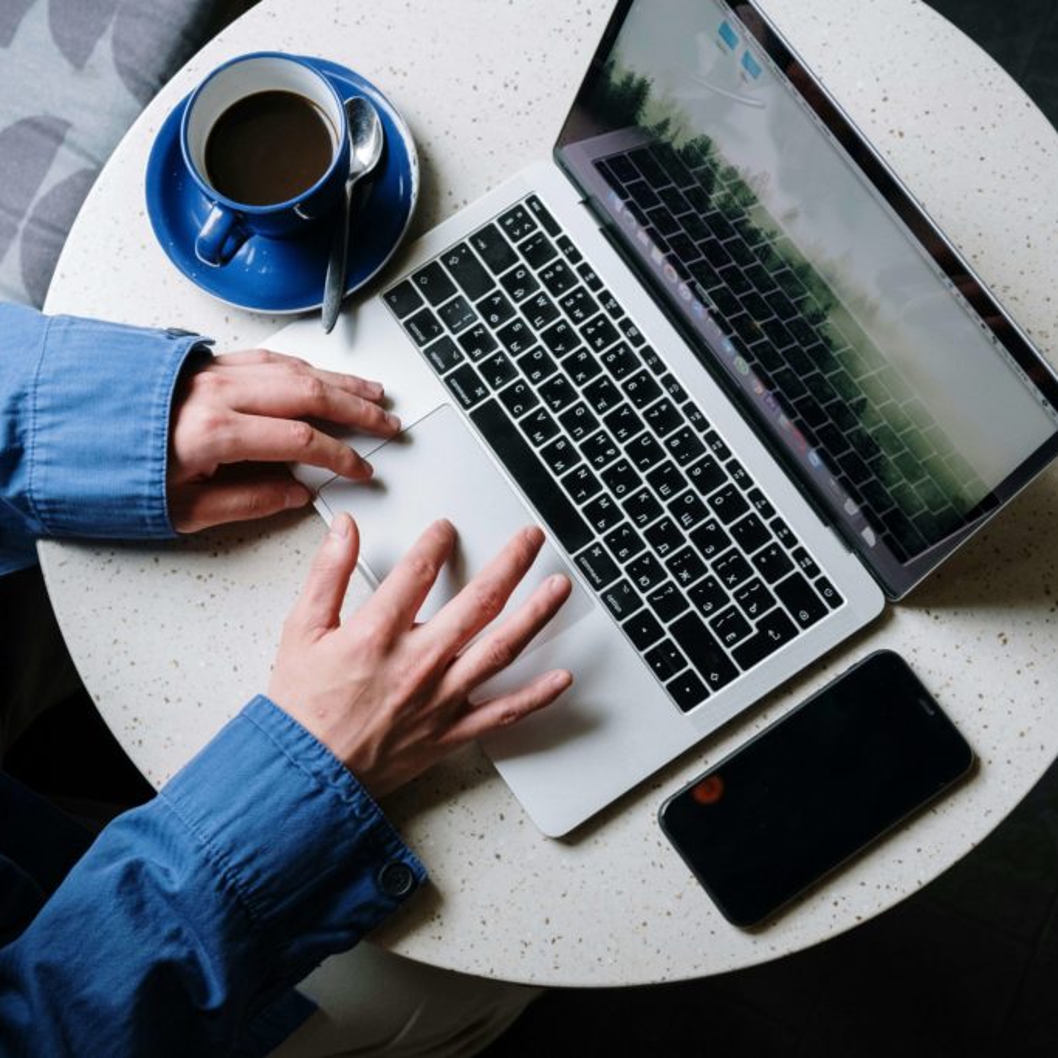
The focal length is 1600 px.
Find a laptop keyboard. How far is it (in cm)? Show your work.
Pixel: (611, 453)
Endpoints: (454, 248), (762, 657)
Span in the image = √((762 − 454)² + (657 − 248)²) = 512 px
Real span ≈ 26.8 cm
Depth = focal length × real span / span in the image = 1600 × 26.8 / 512 = 83.8 cm
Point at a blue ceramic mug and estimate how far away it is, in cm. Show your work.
Pixel: (245, 212)
Endpoints: (228, 261), (278, 53)
Span in the image = √((278 − 228)² + (261 − 53)²) = 214 px
Real span ≈ 10.9 cm
Depth = focal length × real span / span in the image = 1600 × 10.9 / 214 = 81.5 cm
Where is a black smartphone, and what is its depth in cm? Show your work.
Pixel: (814, 787)
Endpoints: (696, 872), (934, 702)
Span in the image = √((934 − 696)² + (872 − 702)²) = 292 px
Real span ≈ 14.8 cm
Depth = focal length × real span / span in the image = 1600 × 14.8 / 292 = 81.1 cm
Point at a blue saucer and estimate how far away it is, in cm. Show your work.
Pixel: (296, 256)
Endpoints: (160, 243), (417, 192)
Span in the image = √((417 − 160)² + (243 − 192)²) = 262 px
Real span ≈ 14.0 cm
Depth = focal length × real span / span in the image = 1600 × 14.0 / 262 = 85.5 cm
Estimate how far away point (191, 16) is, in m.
1.10
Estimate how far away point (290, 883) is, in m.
0.79
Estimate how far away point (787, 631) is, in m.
0.81
